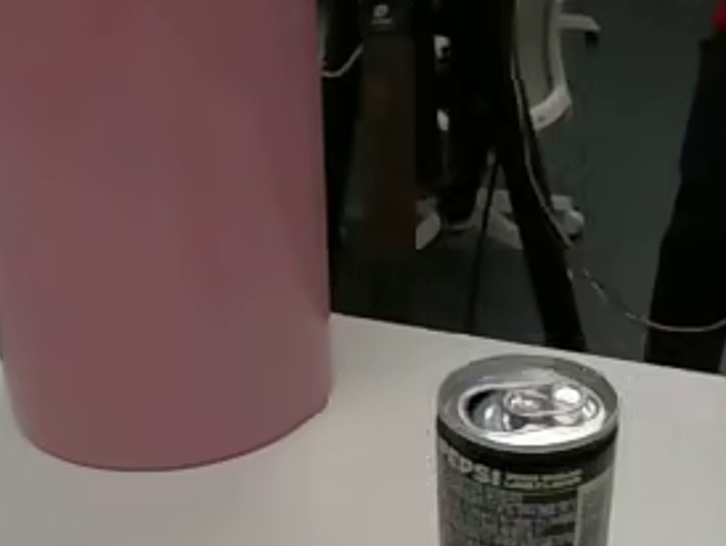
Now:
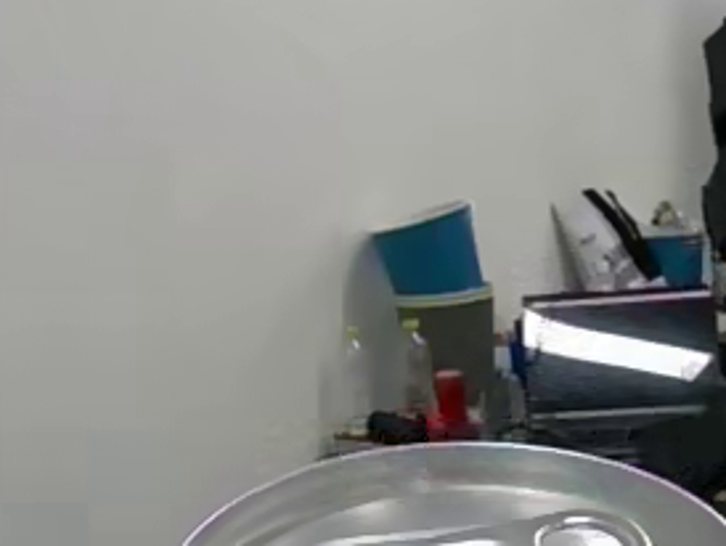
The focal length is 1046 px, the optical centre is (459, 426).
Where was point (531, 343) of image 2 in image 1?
out of view
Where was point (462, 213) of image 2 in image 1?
out of view
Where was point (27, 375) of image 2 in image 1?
out of view
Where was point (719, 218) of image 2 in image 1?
out of view
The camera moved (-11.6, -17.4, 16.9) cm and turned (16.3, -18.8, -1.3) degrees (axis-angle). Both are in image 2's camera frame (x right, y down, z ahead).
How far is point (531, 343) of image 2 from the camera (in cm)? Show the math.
In image 1: out of view, so can't triangulate
Depth: about 192.6 cm
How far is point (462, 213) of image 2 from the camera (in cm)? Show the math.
In image 1: out of view, so can't triangulate
Depth: about 193.6 cm
